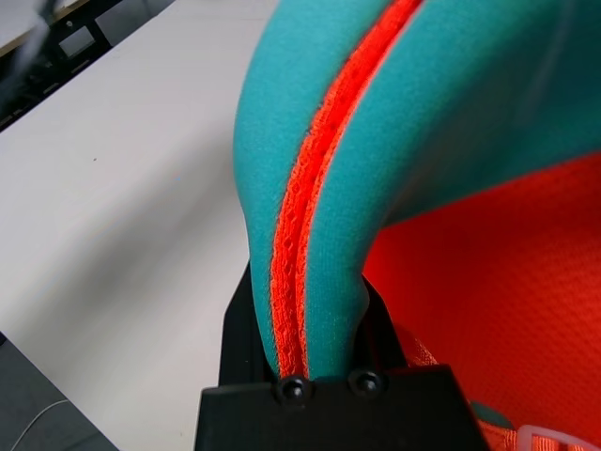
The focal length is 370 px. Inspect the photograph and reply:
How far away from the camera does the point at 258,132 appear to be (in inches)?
2.77

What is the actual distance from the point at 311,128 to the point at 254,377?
1.96 inches

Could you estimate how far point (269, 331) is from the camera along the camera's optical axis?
7.3 cm

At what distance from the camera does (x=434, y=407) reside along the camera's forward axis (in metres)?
0.063

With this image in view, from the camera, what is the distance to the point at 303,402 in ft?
0.217

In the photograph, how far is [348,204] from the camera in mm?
65

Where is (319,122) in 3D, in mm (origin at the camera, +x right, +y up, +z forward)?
(4, 18, 63)

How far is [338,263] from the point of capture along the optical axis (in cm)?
6.9

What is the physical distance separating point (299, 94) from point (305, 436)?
0.192 ft

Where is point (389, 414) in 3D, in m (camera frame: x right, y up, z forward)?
(0.016, -0.032, 0.063)

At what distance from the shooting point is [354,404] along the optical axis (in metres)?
0.065

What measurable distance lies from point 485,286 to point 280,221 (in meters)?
0.095

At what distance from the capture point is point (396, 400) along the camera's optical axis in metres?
0.065

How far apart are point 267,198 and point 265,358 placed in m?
0.034

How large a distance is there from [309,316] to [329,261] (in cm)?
1.1

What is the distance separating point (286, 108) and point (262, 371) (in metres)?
0.051

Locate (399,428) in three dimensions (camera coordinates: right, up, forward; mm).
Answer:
(17, -33, 60)

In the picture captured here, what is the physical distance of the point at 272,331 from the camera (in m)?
0.073
